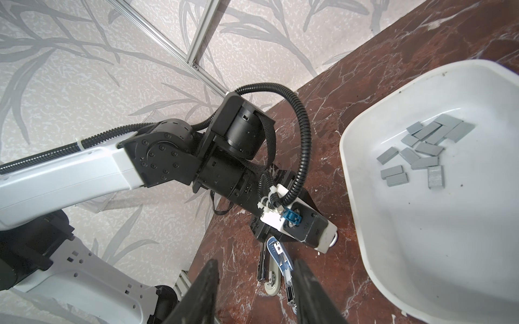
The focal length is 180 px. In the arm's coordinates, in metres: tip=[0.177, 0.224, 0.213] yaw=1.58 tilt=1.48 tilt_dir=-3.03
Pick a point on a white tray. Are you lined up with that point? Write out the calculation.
White tray: pixel (438, 240)
Going straight down, the gripper lands: below the image
Gap right in the image ~ 0.067 m
Gap up in the image ~ 0.065 m
Image right, in the arm's axes = (cos(yaw), sin(yaw)) = (cos(1.58), sin(1.58)) = (-0.009, 1.000)
Image up, in the arm's axes = (-sin(yaw), cos(yaw)) = (-1.000, -0.009)
Move = gap right * image right + gap up * image up = 0.067 * (-0.009, 1.000) + 0.065 * (-1.000, -0.009) = (-0.066, 0.066) m
Target = tip + move = (0.177, 0.224) + (-0.066, 0.066) = (0.111, 0.290) m
Length of the move = sqrt((-0.066)**2 + 0.066**2) = 0.093 m
Lined up (within 0.02 m)? 0.093 >= 0.02, so no
